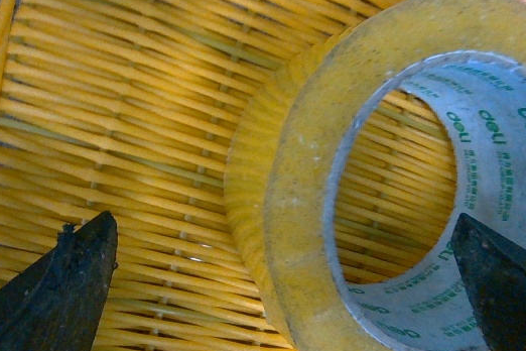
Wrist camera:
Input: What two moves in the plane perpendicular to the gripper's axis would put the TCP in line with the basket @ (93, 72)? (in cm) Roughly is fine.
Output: 6 cm left, 3 cm up
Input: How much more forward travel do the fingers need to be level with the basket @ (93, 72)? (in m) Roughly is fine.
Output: approx. 0.04 m
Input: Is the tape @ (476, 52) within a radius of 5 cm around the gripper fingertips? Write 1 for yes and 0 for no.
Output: 0
